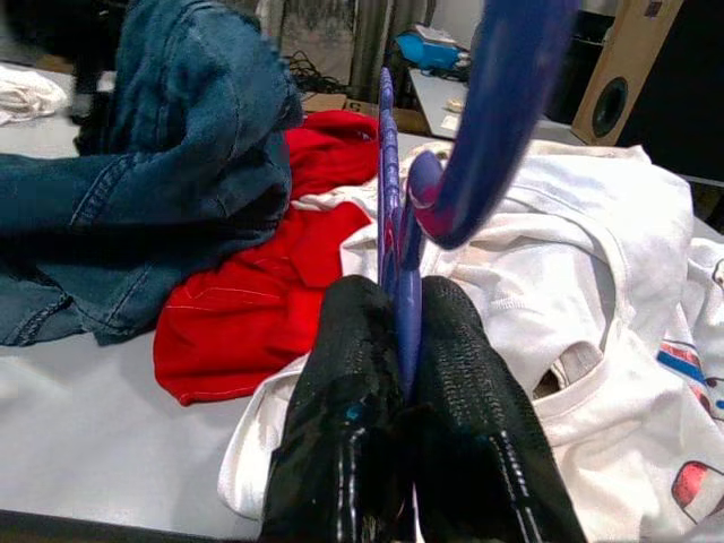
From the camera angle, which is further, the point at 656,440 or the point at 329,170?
the point at 329,170

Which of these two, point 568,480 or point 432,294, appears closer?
point 432,294

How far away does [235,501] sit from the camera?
194 millimetres

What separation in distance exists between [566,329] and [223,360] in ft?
0.60

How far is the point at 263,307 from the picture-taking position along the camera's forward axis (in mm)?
262

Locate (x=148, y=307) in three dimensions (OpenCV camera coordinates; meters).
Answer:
(-0.130, 0.024, 0.277)

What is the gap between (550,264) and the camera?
10.19 inches

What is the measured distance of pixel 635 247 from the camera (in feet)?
0.84

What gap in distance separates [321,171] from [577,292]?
0.25 metres

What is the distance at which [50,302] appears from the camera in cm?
28.1

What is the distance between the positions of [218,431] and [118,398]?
5.8 centimetres

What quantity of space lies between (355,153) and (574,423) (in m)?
0.31

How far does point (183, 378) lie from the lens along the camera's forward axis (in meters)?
0.25

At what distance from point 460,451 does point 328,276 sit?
22.1cm

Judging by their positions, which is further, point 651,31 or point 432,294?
point 651,31

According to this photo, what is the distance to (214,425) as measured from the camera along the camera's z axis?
0.24 m

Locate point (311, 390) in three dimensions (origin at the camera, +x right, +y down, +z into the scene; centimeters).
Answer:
(-0.7, 1.7, 6.3)

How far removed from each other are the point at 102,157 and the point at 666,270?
32.0 cm

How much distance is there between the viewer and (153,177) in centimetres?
23.9

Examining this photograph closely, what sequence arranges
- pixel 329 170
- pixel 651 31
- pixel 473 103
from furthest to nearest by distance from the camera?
pixel 651 31
pixel 329 170
pixel 473 103

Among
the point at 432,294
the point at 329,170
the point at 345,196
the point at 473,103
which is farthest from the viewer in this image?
the point at 329,170

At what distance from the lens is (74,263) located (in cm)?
28.6

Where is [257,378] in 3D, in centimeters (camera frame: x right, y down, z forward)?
(-5.9, 6.2, 25.7)
